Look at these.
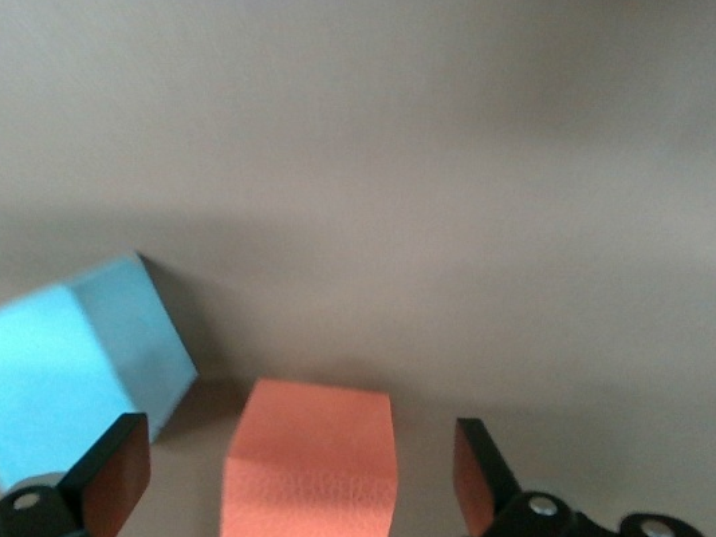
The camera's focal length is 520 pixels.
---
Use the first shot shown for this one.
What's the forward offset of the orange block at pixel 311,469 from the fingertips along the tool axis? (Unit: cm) 0.6
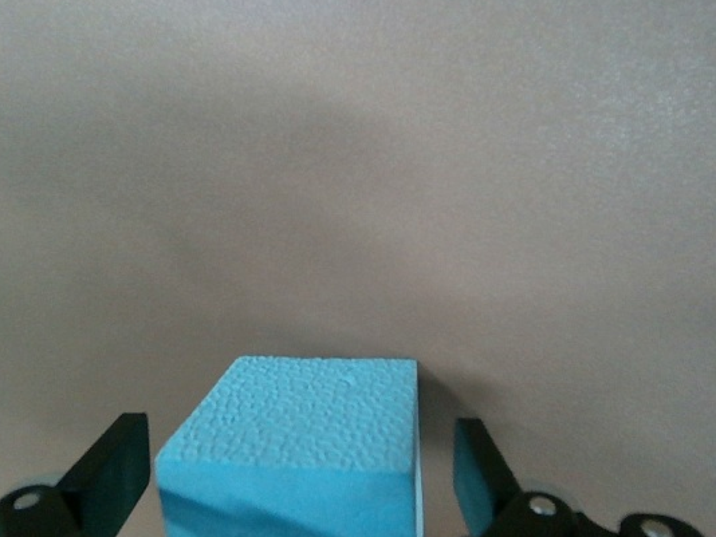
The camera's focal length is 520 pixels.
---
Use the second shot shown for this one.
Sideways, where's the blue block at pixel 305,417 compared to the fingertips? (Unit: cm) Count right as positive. 0.3
